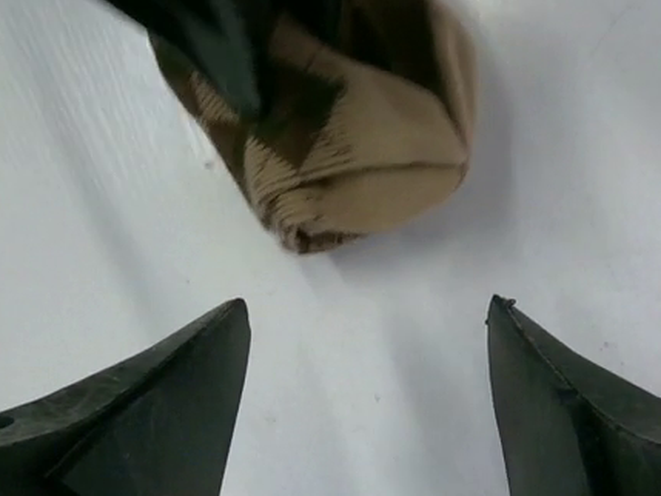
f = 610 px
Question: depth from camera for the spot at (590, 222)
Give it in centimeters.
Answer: About 21.1 centimeters from the camera.

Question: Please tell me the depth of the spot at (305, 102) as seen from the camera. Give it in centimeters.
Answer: About 16.9 centimeters.

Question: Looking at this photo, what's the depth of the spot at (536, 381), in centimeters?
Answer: Roughly 9.7 centimeters.

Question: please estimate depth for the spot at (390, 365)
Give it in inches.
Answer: It's about 9.0 inches away.

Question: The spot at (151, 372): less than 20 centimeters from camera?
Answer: yes

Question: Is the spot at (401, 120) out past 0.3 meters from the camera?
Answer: no

